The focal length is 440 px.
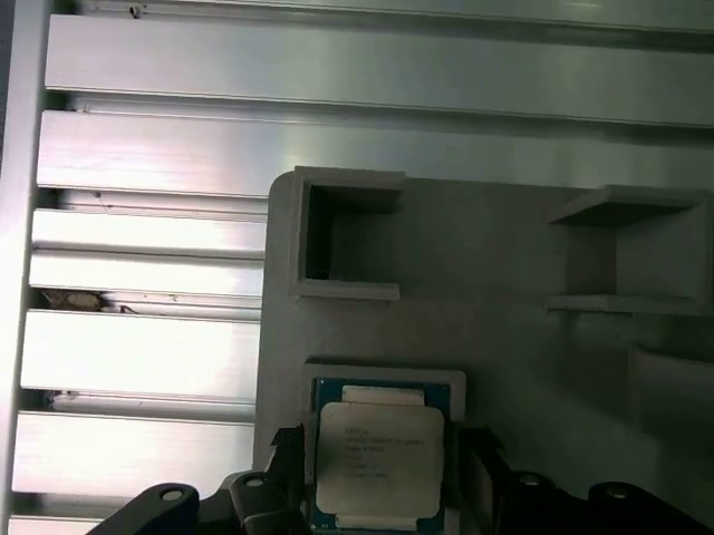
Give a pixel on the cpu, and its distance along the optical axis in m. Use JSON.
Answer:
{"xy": [382, 445], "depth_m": 0.151}

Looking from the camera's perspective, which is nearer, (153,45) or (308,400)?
(308,400)

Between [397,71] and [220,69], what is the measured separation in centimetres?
7.2

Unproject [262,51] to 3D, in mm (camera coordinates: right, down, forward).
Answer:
(-38, -90, 177)

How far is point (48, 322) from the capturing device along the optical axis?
0.172 meters

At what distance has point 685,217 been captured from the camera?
0.442 feet

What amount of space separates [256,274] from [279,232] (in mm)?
20

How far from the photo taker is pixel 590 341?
16.8 centimetres

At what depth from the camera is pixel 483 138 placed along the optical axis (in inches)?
6.96

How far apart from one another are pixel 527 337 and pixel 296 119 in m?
0.125

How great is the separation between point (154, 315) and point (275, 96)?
10.0 cm

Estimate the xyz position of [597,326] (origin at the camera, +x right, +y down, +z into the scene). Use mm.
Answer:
(92, 20, 168)

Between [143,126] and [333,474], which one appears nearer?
[333,474]

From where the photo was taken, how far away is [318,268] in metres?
0.150

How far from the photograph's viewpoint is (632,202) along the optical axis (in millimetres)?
134

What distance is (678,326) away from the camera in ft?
0.553

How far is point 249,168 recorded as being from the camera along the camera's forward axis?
0.175m
